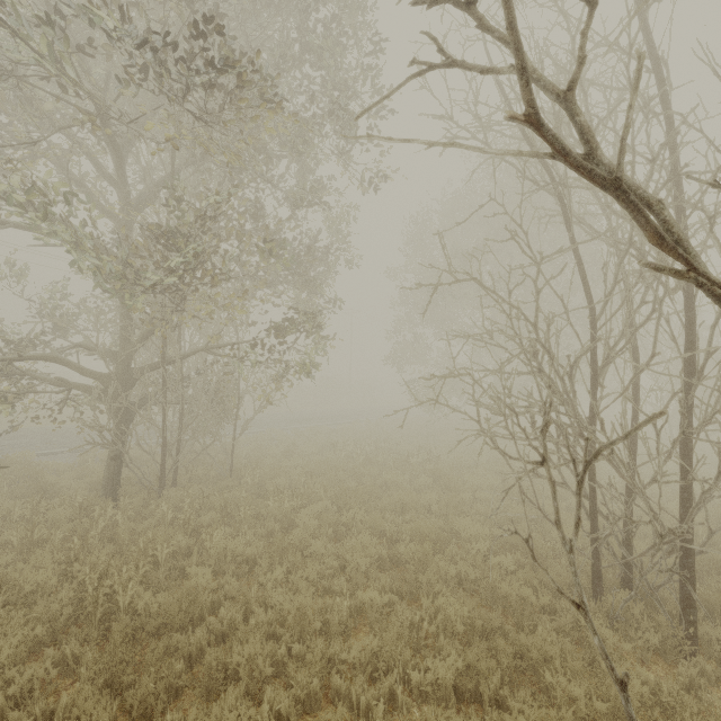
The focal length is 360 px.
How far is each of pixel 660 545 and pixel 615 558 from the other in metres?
2.03

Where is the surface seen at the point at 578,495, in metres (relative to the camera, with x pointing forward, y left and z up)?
(2.73, -1.65, -1.02)

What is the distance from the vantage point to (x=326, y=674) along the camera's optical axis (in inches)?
156

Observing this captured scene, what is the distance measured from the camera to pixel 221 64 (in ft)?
13.5

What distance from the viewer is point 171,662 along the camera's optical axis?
13.8 feet

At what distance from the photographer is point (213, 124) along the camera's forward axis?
6.13 meters

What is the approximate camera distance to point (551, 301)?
20594mm

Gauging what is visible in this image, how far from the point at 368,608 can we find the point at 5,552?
675cm

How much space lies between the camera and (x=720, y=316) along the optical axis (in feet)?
14.5

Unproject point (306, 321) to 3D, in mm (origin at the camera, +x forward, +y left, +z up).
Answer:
(9711, 1441, 1047)

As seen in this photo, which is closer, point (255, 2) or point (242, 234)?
point (242, 234)

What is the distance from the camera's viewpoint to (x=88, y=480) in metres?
9.80

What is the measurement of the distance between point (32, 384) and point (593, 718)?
39.0 ft

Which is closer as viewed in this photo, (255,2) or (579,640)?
(579,640)

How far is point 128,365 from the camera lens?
30.5 ft

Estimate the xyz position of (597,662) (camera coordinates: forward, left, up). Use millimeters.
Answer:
(4418, -2906, -3707)

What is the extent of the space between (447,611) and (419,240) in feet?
63.6

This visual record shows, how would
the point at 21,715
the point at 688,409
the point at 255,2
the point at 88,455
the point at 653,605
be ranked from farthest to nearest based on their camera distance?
the point at 88,455, the point at 255,2, the point at 653,605, the point at 688,409, the point at 21,715

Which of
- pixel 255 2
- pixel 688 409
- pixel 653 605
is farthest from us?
pixel 255 2

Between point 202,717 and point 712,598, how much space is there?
6.85 m

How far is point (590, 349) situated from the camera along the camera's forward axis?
19.0 ft

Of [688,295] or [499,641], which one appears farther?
[688,295]

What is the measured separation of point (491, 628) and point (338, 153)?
1048 centimetres
